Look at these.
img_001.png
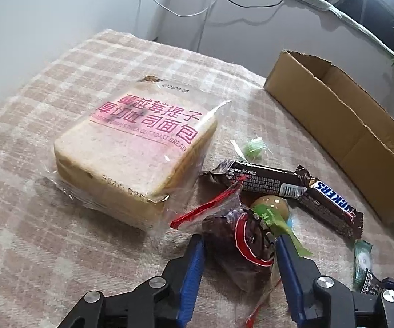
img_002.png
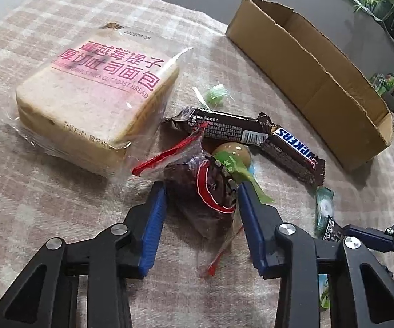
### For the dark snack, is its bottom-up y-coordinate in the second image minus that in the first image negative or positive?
positive

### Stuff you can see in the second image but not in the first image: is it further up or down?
down

